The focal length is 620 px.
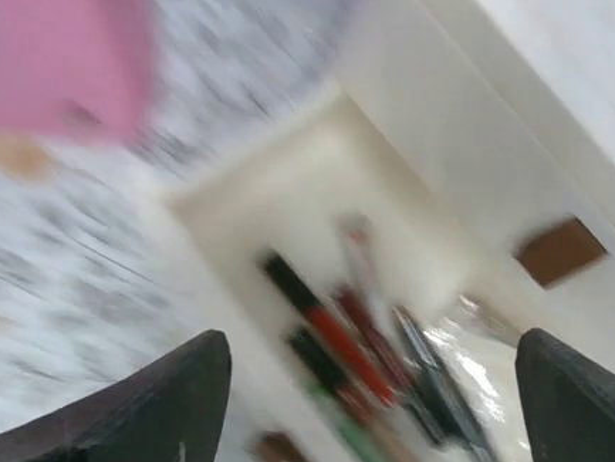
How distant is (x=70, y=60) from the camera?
1.107 feet

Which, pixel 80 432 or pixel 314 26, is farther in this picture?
pixel 314 26

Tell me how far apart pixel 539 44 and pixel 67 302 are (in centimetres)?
30.3

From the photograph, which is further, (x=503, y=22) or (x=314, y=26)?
(x=314, y=26)

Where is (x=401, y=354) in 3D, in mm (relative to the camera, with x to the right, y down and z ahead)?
(50, 66, 319)

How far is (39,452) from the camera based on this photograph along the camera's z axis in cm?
7.8

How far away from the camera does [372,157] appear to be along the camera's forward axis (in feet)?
1.163

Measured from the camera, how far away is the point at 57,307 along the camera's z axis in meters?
0.379

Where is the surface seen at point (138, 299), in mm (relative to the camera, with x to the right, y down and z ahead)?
(-103, 43, 391)

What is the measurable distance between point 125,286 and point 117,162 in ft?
0.267

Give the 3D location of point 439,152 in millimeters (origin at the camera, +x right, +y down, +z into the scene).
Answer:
(57, -33, 261)

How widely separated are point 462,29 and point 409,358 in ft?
0.575

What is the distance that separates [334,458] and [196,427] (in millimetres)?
138

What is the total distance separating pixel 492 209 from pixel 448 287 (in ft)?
0.314

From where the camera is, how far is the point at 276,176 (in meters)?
0.339

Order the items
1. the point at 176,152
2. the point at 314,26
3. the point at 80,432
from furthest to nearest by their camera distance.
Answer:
the point at 314,26, the point at 176,152, the point at 80,432

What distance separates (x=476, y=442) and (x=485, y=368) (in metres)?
0.044

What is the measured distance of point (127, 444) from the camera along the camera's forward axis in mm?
92

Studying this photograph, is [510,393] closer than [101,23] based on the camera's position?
No

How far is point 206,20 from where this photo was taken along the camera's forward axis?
45.9cm

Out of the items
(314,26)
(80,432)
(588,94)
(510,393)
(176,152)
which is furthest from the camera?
(314,26)

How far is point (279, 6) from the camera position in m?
0.477

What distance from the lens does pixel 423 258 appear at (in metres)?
0.347
